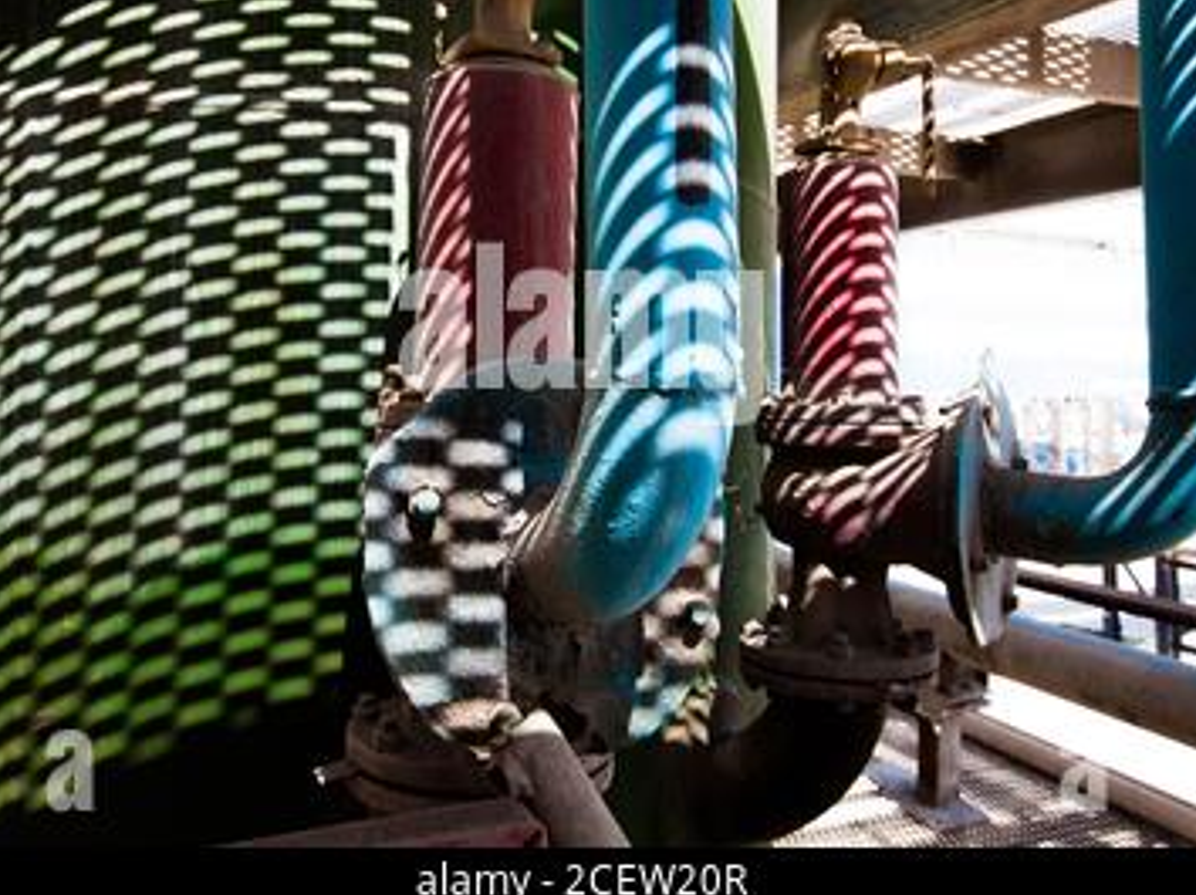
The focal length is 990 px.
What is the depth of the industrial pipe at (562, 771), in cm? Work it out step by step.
Edges: (521, 716), (602, 848)
Physical span ≈ 16.8 cm
Span in the image = √((602 − 521)² + (848 − 716)²) = 155 px
Distance = focal length × physical span / span in the image = 990 × 16.8 / 155 = 107.3 cm
